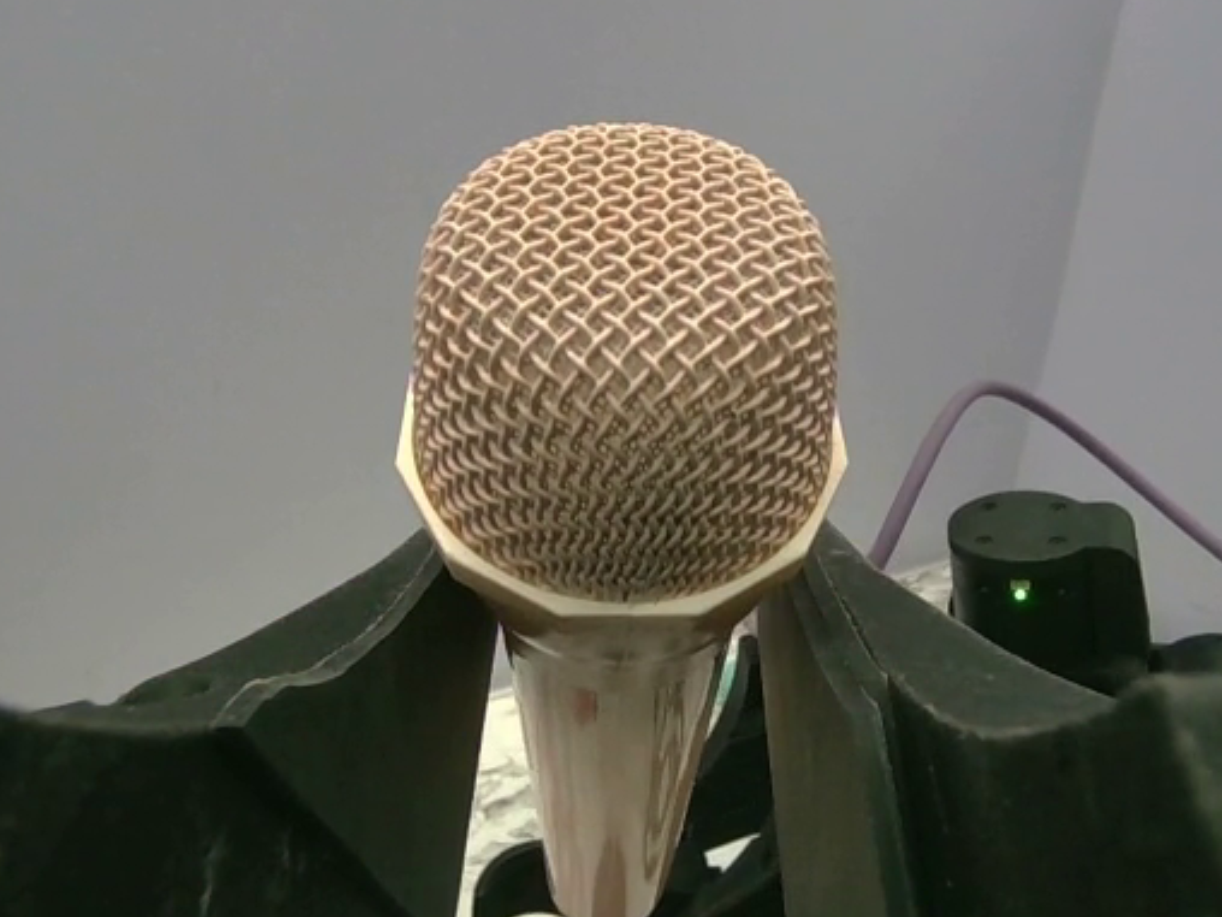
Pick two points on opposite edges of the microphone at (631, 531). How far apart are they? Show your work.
True span ≈ 4.2 cm
Edge pixels: (420, 506), (804, 552)
Span in pixels = √((804 - 420)² + (552 - 506)²) = 387 px
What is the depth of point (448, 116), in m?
0.676
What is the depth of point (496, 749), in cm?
84.9
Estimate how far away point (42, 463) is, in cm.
64.3
